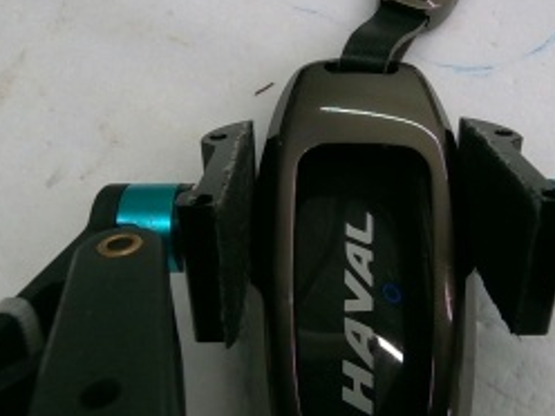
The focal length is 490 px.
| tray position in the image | not in this picture |
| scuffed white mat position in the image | x=12, y=52 |
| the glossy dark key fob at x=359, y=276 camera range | 8.0 centimetres |
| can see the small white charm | no |
